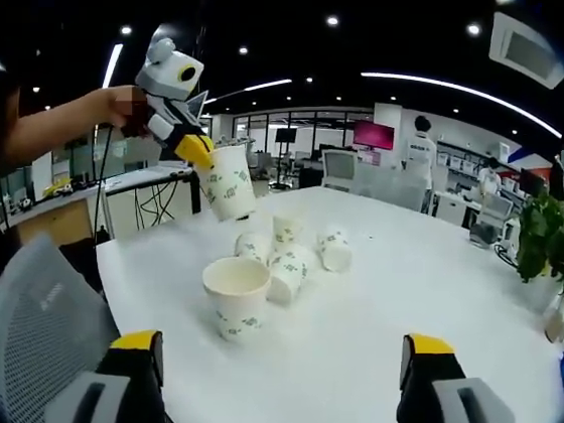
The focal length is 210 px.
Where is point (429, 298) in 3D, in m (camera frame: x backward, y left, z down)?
(-0.305, -0.280, 0.156)

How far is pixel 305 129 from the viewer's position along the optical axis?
535.7cm

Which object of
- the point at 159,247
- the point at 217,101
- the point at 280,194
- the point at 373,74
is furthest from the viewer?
the point at 217,101

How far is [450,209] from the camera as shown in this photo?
202.1cm

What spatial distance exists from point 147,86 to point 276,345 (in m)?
0.363

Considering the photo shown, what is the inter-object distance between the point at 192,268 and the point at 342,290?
279mm

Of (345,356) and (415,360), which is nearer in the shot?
(415,360)

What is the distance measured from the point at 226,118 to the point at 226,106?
0.382 meters

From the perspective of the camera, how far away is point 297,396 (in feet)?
0.505

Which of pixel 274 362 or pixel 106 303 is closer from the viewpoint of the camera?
pixel 274 362

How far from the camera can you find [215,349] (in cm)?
20.4

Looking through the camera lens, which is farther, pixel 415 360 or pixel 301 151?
pixel 301 151

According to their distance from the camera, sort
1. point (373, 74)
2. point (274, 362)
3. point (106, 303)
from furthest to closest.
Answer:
point (373, 74)
point (106, 303)
point (274, 362)

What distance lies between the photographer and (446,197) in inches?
80.44

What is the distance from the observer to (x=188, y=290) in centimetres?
30.5

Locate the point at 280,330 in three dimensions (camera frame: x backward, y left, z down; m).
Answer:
(-0.246, 0.002, 0.155)

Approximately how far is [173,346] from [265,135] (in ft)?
18.983

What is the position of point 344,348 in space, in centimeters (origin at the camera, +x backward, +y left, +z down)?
(-21.7, -8.0, 16.9)

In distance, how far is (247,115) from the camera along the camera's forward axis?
5.647 m

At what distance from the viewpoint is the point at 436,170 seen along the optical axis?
219.9 centimetres

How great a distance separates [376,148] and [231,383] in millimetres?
3449

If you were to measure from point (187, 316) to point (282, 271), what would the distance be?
152 millimetres

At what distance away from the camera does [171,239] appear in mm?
484
